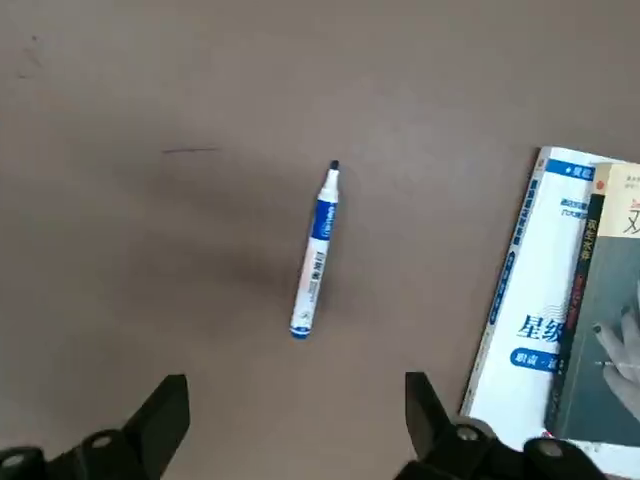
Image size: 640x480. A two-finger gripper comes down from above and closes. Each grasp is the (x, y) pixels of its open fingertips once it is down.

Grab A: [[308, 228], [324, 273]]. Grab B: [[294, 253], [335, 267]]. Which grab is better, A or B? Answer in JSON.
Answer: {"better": "B", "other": "too_narrow"}

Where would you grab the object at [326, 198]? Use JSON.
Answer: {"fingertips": [[292, 246], [340, 255]]}

